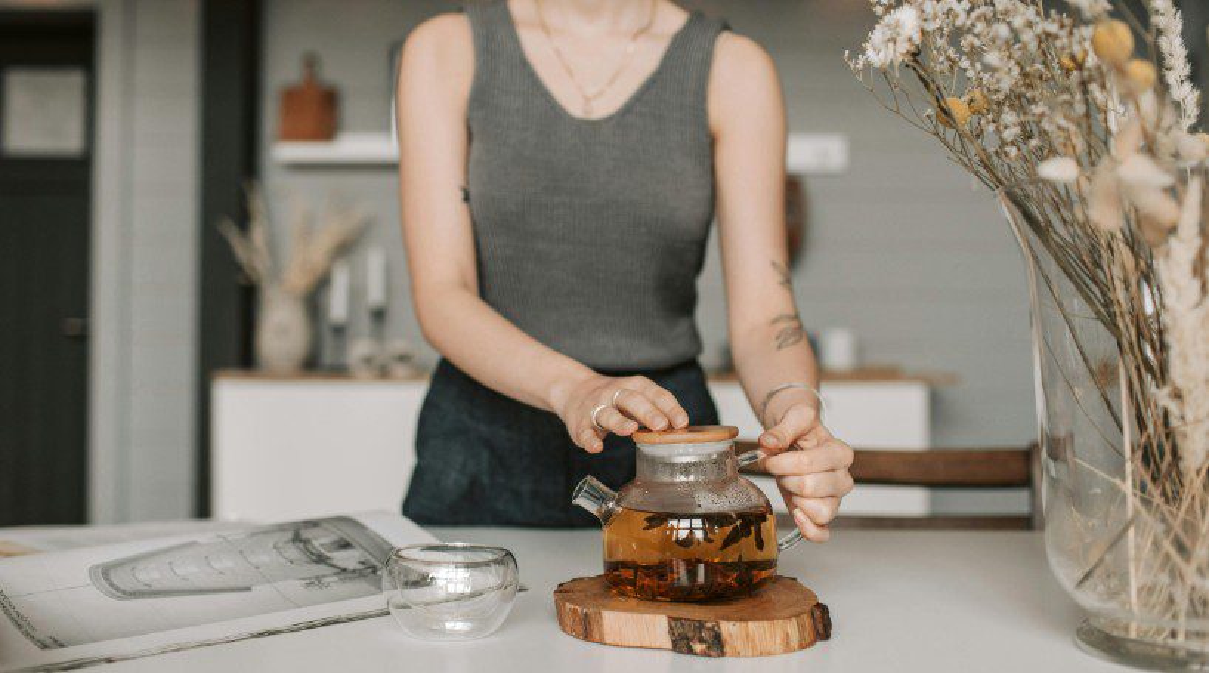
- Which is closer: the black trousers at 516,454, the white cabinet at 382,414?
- The black trousers.
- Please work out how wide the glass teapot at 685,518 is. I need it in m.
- 0.2 m.
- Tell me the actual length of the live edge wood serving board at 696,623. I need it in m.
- 0.2 m.
